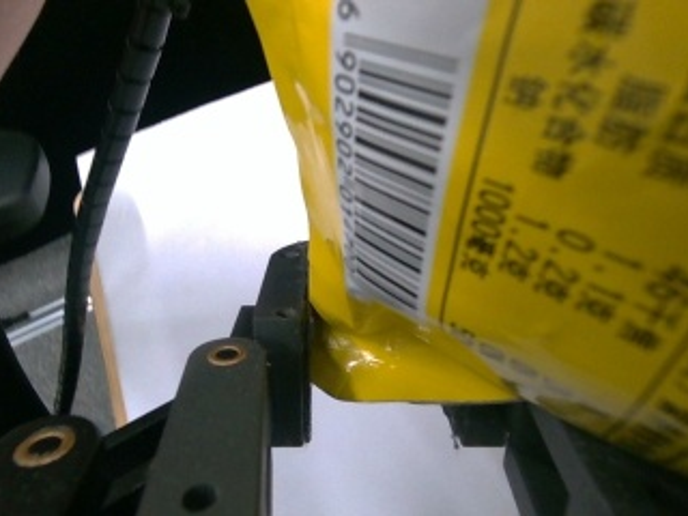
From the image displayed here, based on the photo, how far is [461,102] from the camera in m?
0.05

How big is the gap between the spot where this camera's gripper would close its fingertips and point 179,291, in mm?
157

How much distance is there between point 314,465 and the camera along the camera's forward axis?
0.569ft

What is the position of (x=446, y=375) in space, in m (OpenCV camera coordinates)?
(0.017, 0.019, 0.077)

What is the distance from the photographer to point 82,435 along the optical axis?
6.0 centimetres

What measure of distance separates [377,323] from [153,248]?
217 millimetres

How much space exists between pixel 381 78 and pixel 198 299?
0.662 ft

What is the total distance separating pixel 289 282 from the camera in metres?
0.10

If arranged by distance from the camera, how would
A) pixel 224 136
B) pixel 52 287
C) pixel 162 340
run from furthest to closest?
pixel 52 287, pixel 224 136, pixel 162 340

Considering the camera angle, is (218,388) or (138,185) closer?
(218,388)

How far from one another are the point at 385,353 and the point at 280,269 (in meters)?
0.04

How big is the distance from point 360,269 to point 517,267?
2.3 cm

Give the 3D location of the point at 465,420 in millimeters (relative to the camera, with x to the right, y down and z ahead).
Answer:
(22, 29, 84)

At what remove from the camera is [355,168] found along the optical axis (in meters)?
0.06

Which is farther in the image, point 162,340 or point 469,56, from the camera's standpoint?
point 162,340

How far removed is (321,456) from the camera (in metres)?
0.17

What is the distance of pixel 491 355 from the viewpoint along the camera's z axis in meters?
0.07

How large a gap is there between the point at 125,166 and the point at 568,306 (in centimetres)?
32.4

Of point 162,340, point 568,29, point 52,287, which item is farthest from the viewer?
point 52,287

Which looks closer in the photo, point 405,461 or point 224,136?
point 405,461

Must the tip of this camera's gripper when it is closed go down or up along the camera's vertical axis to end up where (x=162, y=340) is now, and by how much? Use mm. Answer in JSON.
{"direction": "down", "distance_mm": 33}

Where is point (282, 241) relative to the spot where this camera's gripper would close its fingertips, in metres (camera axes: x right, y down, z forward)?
(-0.039, -0.015, 0.140)

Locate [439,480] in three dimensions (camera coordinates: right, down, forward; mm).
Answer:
(33, 78, 164)

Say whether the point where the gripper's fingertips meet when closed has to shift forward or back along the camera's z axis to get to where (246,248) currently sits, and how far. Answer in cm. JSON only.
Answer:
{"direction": "forward", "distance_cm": 14.1}

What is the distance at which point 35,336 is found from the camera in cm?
105.5

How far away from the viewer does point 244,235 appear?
0.854 ft
